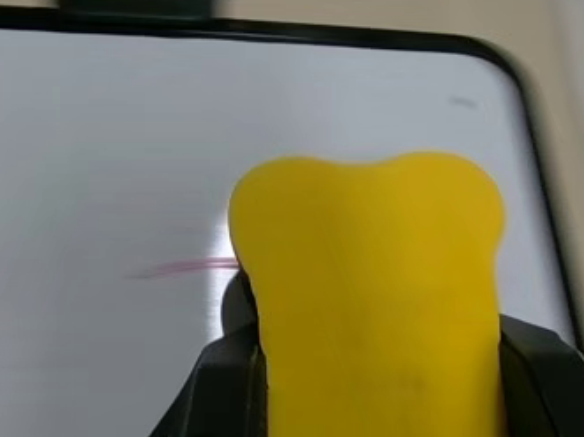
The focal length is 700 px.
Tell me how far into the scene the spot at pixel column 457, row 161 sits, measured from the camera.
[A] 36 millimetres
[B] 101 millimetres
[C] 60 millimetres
B
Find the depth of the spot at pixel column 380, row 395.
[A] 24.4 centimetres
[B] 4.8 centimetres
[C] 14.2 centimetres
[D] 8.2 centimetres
D
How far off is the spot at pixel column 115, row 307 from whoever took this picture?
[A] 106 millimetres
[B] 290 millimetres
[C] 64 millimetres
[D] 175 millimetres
A
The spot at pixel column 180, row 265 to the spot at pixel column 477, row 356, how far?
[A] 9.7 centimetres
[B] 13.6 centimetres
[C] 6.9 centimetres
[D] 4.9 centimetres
D
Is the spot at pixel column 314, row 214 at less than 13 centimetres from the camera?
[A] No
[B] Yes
B
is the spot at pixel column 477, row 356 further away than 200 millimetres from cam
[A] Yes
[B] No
B
